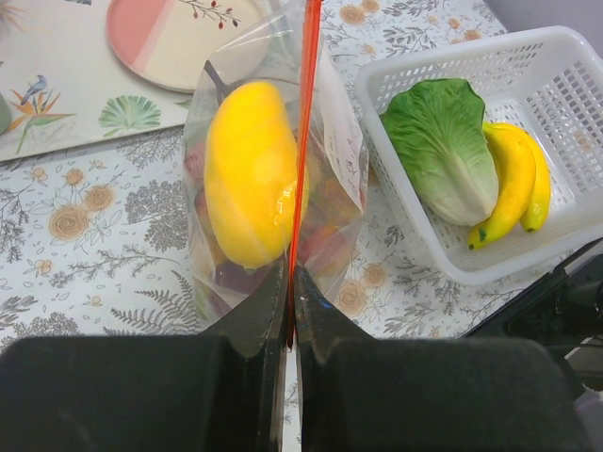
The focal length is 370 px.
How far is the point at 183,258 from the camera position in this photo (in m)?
0.41

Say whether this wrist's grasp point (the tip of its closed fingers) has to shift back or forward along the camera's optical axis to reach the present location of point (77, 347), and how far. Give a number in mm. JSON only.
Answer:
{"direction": "back", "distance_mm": 117}

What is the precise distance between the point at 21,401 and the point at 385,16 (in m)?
0.67

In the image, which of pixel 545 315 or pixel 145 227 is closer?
pixel 145 227

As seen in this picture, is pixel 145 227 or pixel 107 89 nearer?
pixel 145 227

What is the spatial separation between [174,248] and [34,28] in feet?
1.11

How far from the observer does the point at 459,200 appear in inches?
16.56

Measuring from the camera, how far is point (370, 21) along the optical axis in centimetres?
57.0

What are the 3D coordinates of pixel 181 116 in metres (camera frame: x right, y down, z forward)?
(-0.141, -0.141, 0.459)

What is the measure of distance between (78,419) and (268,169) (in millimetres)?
159

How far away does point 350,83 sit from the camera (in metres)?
0.53

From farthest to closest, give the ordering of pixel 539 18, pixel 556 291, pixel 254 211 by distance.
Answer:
pixel 539 18 > pixel 556 291 > pixel 254 211

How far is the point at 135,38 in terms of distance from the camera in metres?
0.47

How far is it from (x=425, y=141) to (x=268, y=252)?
1.009ft

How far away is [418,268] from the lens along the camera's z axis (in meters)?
0.46

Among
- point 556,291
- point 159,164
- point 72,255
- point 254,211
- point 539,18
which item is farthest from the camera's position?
point 539,18

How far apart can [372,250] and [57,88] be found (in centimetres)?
43.0

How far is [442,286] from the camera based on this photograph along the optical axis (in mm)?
457

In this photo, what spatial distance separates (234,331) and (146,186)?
15.44 inches

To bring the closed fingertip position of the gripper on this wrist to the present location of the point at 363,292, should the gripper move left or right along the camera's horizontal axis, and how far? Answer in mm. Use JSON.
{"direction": "right", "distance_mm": 83}

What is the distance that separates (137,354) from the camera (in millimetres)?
32

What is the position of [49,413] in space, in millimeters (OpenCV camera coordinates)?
(-19, 14, 29)

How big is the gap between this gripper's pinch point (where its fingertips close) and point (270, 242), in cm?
2.7

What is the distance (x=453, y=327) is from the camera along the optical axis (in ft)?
1.45

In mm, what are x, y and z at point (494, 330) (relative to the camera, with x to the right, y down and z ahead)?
(245, 123, 449)

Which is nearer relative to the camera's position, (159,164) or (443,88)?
(443,88)

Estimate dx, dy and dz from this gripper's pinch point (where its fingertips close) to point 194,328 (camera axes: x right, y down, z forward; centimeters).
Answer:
(-10.5, 8.8, 24.5)
